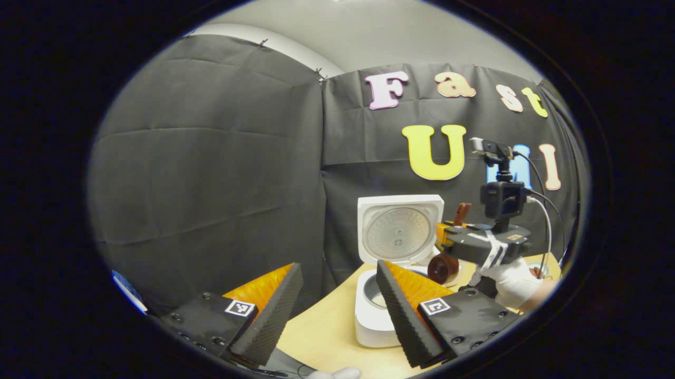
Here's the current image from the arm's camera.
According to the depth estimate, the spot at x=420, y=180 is 0.848 metres from the camera.
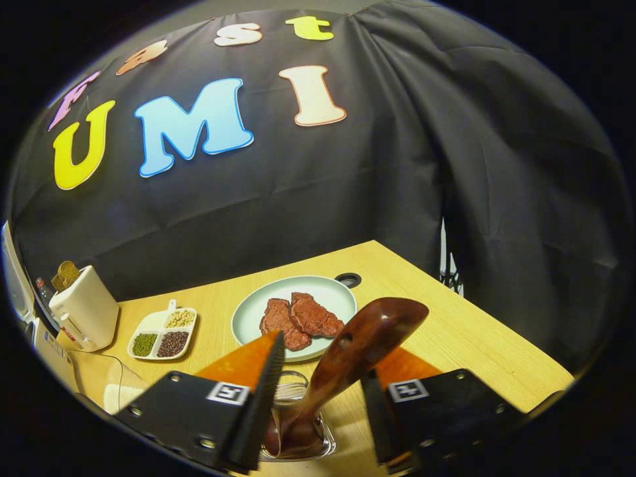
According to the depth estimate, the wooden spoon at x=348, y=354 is 0.080 metres from the camera.
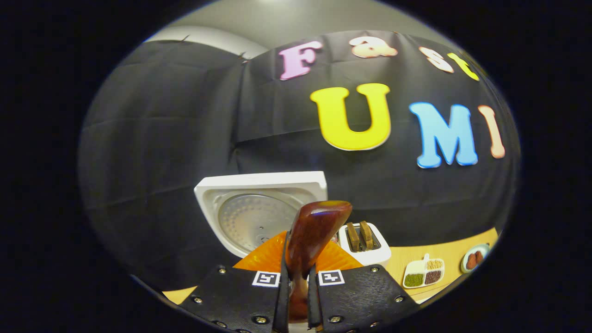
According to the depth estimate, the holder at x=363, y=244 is 0.302 metres from the camera.
